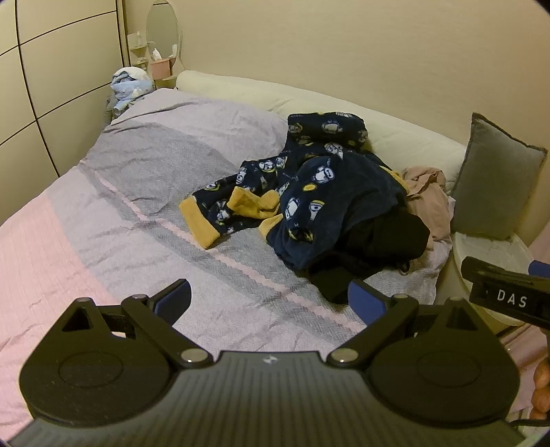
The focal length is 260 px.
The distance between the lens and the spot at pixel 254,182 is 30.2 inches.
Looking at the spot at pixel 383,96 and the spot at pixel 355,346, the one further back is the spot at pixel 383,96.
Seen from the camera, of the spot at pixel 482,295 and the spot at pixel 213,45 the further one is the spot at pixel 213,45.
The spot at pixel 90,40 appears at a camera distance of 45.6 inches.
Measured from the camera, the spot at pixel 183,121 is 33.8 inches away.
